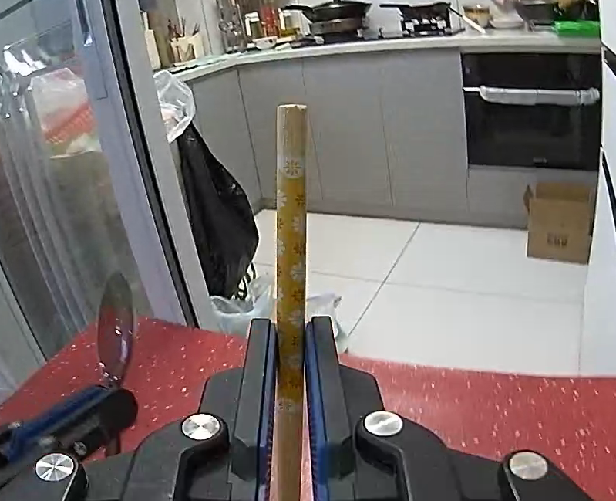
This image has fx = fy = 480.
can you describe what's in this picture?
a black gripper holds an upright wooden stick with a yellow floral pattern over a red speckled surface, with a kitchen with grey cabinets and a white tiled floor behind it.
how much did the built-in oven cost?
i can't tell its price from a photo.
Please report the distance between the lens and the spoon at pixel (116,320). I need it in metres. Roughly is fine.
0.2m
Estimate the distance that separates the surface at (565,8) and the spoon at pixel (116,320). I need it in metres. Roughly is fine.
1.8m
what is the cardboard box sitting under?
the built-in oven
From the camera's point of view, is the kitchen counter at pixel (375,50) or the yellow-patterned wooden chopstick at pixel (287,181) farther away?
the kitchen counter
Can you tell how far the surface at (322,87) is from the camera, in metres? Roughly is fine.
1.9m
